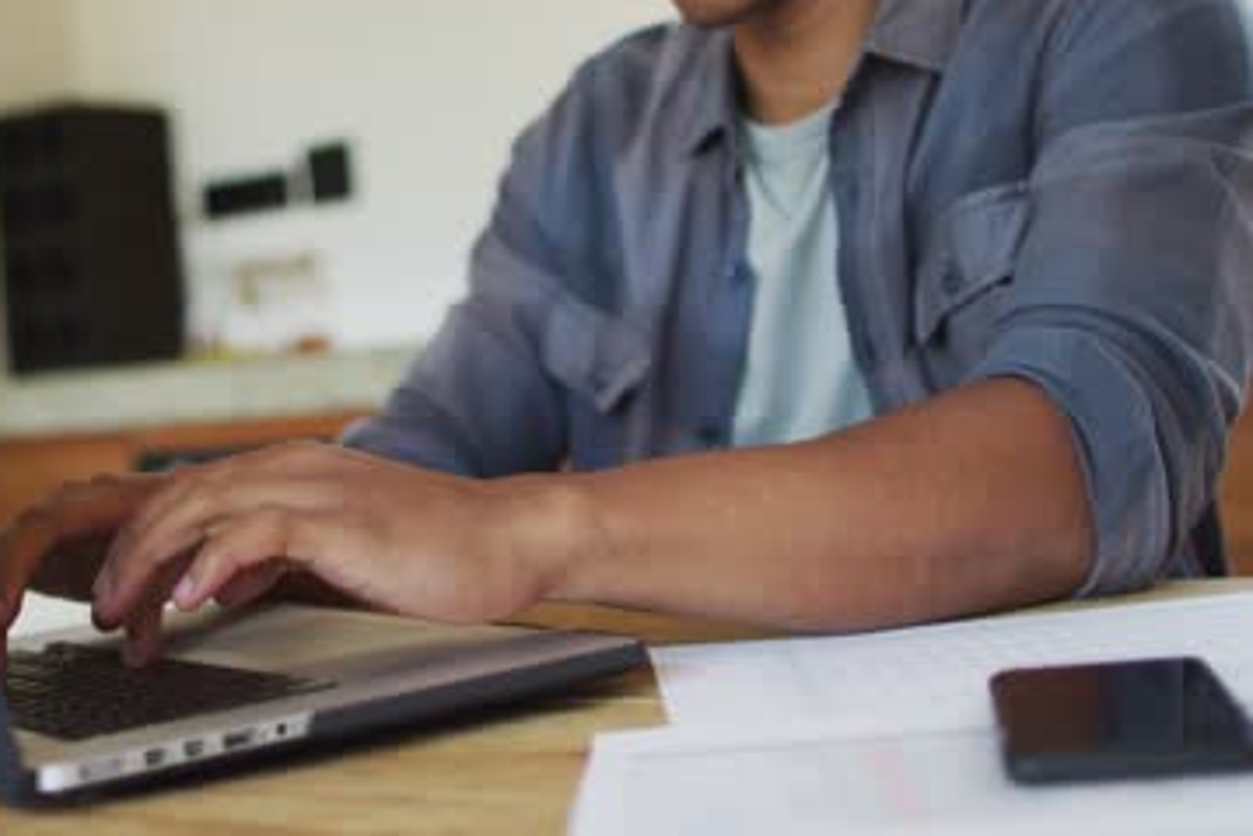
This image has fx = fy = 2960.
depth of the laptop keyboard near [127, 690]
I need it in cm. Somewhere near 112.2 centimeters.
